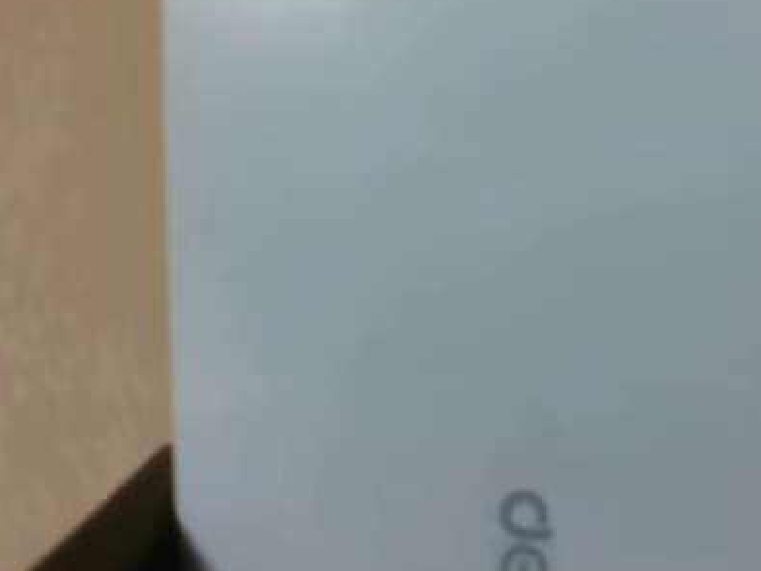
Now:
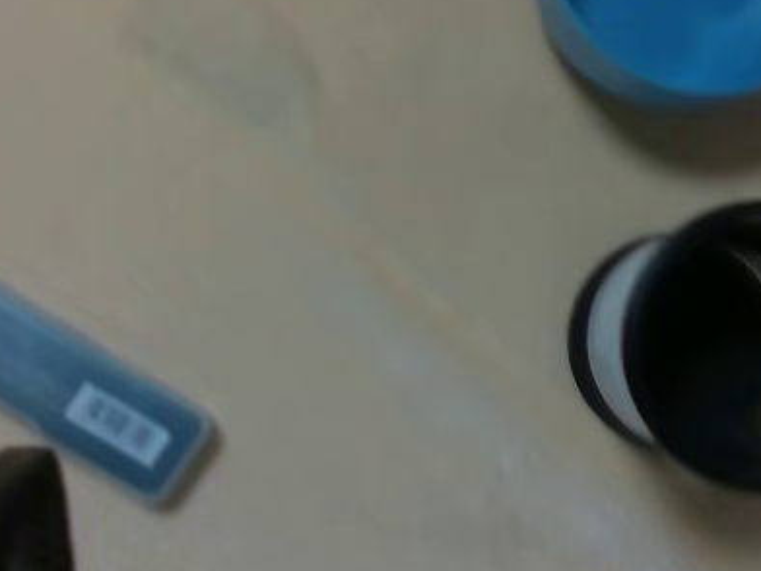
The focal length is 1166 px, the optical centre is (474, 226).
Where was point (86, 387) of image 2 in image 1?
out of view
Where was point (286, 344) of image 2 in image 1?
out of view
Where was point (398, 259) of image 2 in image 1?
out of view
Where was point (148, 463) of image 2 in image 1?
out of view
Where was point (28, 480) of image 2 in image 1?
on the gripper
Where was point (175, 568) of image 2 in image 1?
out of view
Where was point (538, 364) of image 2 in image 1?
out of view
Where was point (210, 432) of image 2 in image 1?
out of view
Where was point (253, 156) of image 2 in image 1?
out of view
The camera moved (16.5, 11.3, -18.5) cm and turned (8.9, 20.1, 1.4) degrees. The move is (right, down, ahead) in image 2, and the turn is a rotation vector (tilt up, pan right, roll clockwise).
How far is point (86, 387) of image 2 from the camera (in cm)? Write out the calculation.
In image 1: out of view, so can't triangulate
Depth by eye ≈ 39.1 cm
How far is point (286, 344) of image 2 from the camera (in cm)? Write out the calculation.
In image 1: out of view, so can't triangulate
Depth by eye ≈ 41.5 cm
